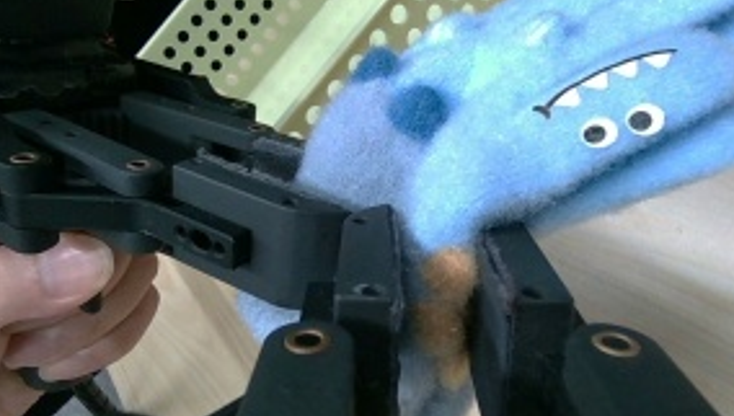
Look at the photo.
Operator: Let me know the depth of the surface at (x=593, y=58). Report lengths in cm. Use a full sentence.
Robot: The range from the camera to the surface at (x=593, y=58) is 9.1 centimeters.
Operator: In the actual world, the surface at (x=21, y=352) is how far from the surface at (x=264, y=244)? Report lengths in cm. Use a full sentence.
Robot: The estimated distance from the surface at (x=264, y=244) to the surface at (x=21, y=352) is 11.3 centimeters.
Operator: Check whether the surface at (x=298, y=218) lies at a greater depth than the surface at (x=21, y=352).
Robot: No.
